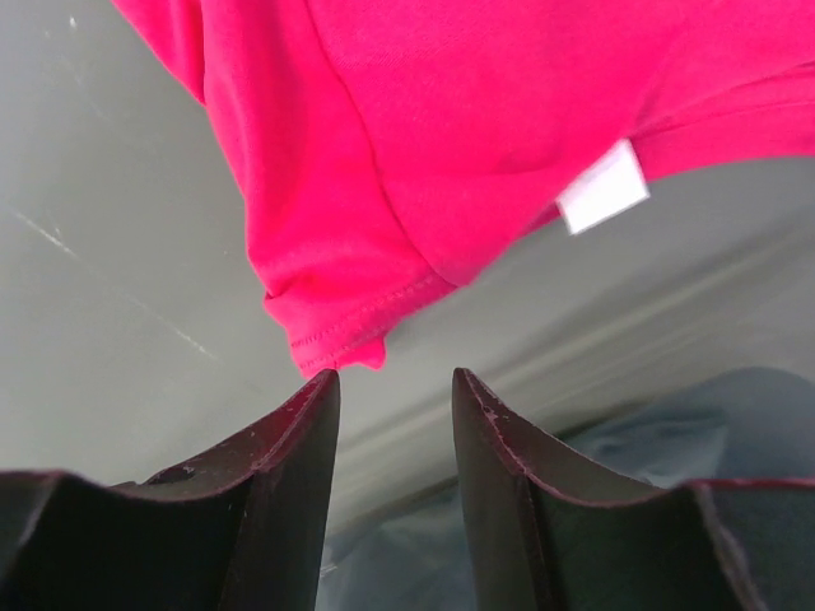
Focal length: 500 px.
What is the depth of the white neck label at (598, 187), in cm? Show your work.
Real size ~ 2.5 cm
Edges: (559, 208), (639, 167)
Apparent size = sqrt((639 - 559)**2 + (208 - 167)**2) = 90 px
Distance = focal length * real size / apparent size = 500 * 2.5 / 90 = 13.9 cm
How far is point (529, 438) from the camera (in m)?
0.09
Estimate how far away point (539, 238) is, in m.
0.18
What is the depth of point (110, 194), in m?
0.17
